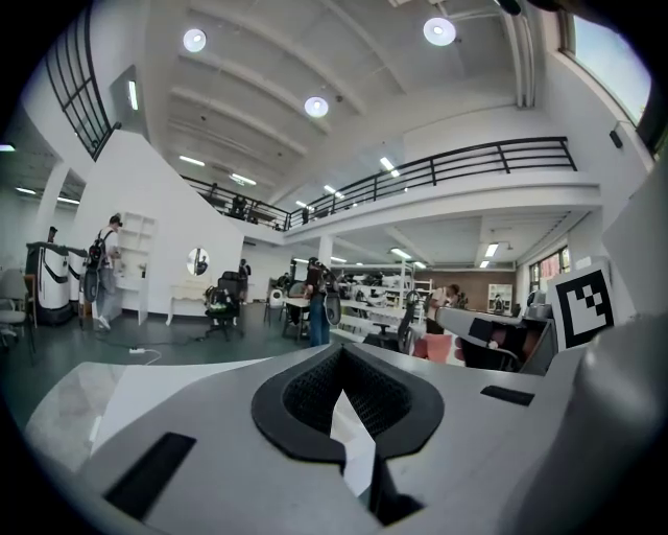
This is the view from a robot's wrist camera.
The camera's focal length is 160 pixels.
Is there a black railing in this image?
yes

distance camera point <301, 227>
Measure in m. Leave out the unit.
4.5

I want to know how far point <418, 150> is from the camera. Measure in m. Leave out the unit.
2.7

